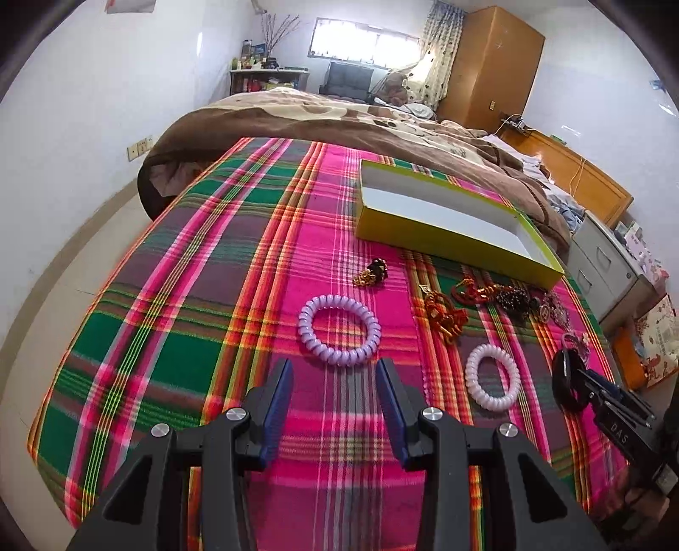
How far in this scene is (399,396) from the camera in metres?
0.086

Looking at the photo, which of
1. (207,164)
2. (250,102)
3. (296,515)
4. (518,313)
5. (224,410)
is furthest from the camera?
(250,102)

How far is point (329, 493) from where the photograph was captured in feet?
0.328

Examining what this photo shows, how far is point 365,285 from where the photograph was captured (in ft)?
0.660

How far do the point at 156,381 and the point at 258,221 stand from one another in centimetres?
16.8

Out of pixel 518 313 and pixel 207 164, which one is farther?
pixel 207 164

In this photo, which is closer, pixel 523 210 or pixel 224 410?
pixel 224 410

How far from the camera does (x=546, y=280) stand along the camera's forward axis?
0.249m

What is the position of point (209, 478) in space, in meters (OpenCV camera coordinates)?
(-0.031, 0.045, 0.047)

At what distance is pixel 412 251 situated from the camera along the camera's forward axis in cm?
24.3

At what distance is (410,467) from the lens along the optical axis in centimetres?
6.5

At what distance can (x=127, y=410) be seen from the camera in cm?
9.8

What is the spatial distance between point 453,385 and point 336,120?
899mm

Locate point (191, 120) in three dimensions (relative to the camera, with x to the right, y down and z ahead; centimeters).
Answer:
(-46.9, -56.9, 60.1)

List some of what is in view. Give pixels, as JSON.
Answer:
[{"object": "purple spiral hair ring", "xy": [339, 329]}]

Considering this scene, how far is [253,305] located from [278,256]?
5.2 centimetres

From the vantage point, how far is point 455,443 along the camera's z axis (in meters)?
0.061

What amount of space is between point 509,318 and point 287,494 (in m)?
0.233
